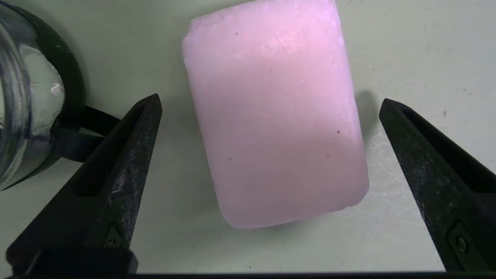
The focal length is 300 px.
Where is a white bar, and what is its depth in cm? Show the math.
Pixel: (273, 107)
Edge pixels: (252, 1), (303, 219)
Span in pixels = √((303 - 252)² + (219 - 1)²) = 224 px
Real span ≈ 8.3 cm
Distance = focal length × real span / span in pixels = 300 × 8.3 / 224 = 11.1 cm
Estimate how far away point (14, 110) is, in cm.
9.0
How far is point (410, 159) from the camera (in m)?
0.099
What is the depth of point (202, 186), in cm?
14.0
